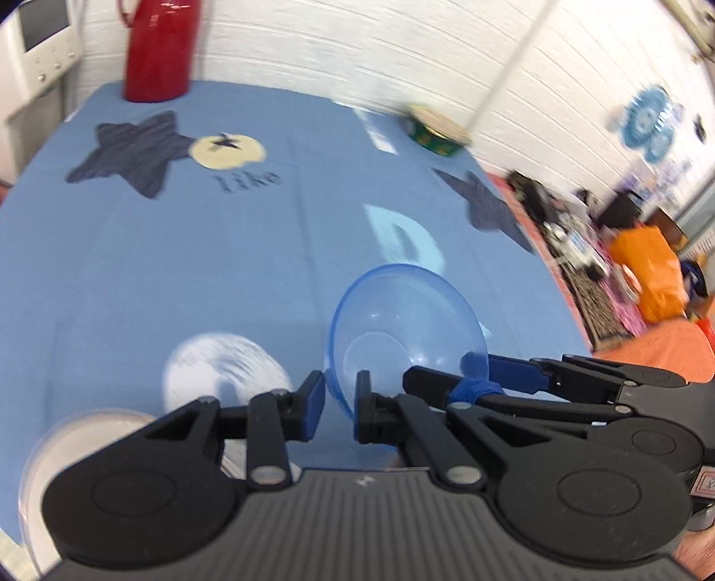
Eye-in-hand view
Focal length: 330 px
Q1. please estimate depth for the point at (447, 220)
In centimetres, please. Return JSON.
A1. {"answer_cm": 51.2}

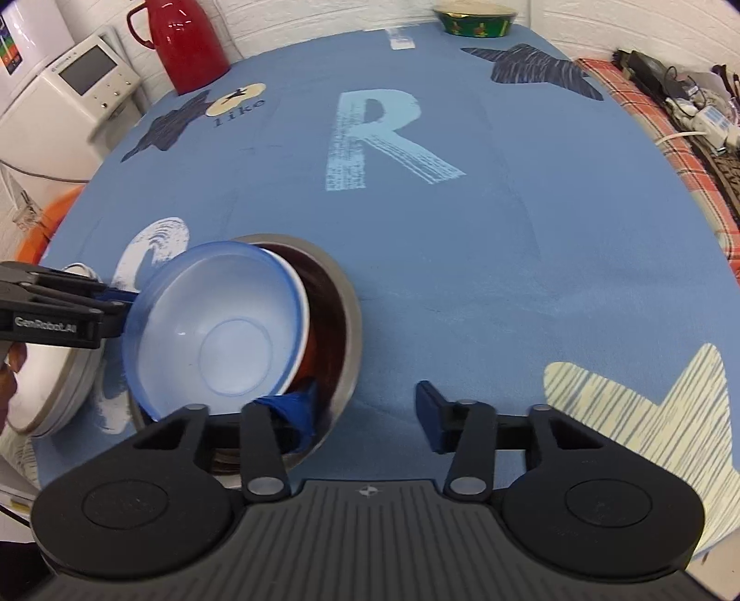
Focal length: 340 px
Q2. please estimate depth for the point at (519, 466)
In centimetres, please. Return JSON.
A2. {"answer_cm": 13.8}

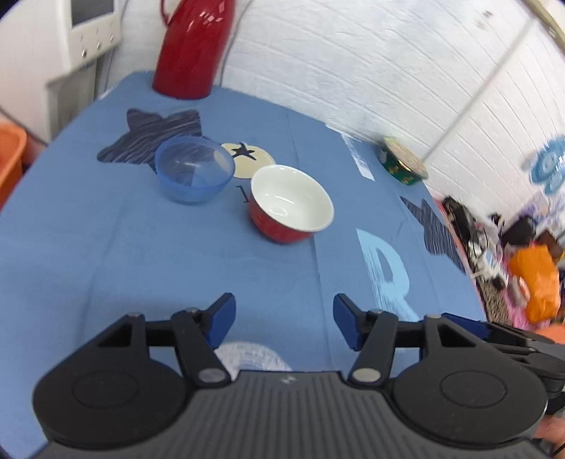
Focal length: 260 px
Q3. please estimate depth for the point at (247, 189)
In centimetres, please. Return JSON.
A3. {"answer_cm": 37.4}

